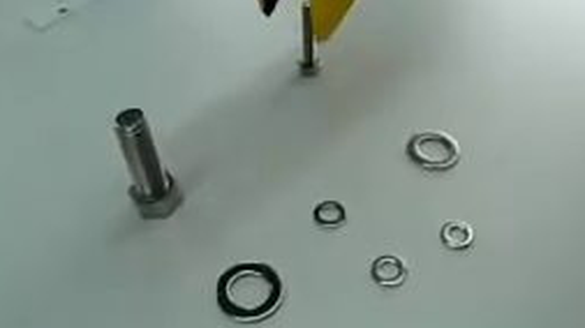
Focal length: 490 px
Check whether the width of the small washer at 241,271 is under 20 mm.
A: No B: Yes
A
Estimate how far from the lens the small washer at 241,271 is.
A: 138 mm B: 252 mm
B
